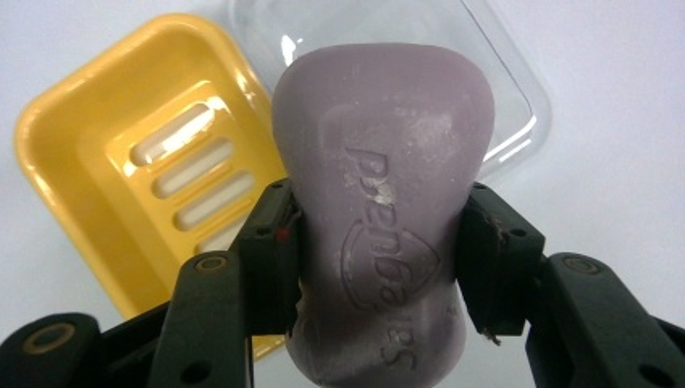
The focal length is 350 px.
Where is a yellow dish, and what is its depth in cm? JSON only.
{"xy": [149, 156], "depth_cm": 15.5}
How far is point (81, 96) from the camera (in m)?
0.13
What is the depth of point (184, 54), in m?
0.14
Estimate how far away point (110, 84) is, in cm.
13.2
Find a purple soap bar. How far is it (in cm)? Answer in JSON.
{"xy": [383, 110], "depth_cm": 7.3}
